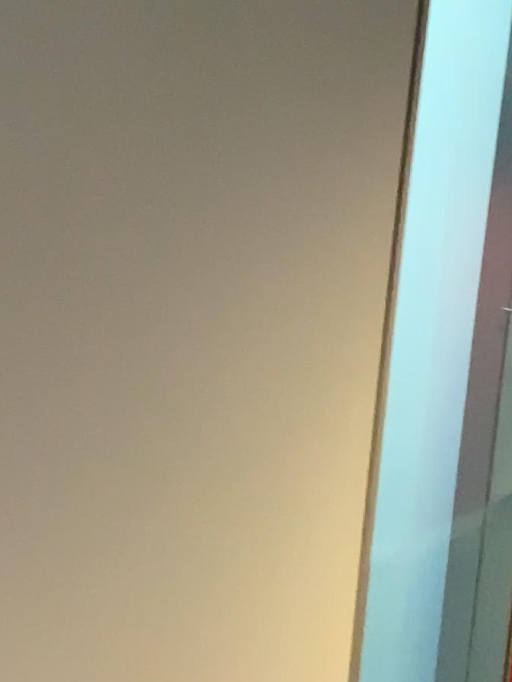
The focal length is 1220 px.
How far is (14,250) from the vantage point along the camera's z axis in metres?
0.68

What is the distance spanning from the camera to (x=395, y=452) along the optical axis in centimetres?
154

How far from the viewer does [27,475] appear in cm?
72

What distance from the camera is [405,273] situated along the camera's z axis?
152 cm

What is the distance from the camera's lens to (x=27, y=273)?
69 centimetres

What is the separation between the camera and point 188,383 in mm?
858

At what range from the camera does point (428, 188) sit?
1.52 m

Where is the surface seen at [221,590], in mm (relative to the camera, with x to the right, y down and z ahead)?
(-26, 192, 943)

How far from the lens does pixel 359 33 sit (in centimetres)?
100

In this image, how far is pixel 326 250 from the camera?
1010 mm
